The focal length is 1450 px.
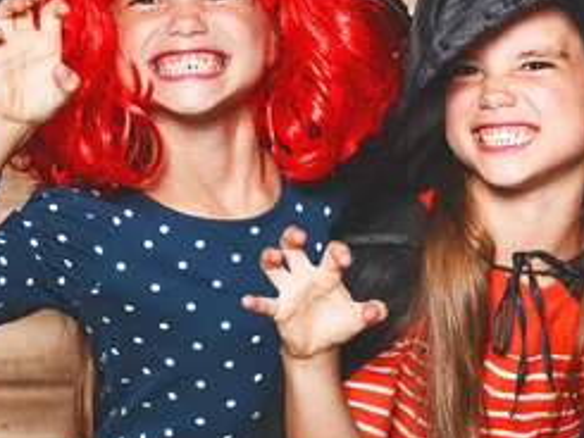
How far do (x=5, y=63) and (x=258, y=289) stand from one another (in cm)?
36

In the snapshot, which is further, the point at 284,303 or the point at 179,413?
the point at 179,413

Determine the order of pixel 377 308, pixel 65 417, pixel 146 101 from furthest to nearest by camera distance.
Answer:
pixel 65 417 > pixel 146 101 > pixel 377 308

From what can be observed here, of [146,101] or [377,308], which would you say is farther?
[146,101]

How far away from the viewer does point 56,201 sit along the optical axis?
5.18 feet

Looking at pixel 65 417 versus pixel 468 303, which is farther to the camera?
pixel 65 417

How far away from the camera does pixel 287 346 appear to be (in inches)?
54.3

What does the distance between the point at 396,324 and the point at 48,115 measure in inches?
16.3

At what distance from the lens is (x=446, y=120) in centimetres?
151

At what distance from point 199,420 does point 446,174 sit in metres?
0.38

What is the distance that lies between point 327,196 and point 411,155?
13 centimetres

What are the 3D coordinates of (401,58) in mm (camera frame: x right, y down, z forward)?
(129, -190, 1704)

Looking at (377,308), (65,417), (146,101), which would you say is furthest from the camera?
(65,417)

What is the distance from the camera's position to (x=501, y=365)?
1.50 meters

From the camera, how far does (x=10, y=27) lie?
147cm

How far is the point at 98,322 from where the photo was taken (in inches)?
62.6

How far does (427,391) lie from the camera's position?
150cm

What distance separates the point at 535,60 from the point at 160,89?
1.31ft

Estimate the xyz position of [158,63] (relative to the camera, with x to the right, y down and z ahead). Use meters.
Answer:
(-0.14, -0.17, 1.56)

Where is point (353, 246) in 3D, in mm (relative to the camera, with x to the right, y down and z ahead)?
(67, 30, 1557)

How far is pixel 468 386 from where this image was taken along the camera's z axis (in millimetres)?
1472

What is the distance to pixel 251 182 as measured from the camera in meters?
1.64

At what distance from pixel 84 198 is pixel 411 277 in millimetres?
359
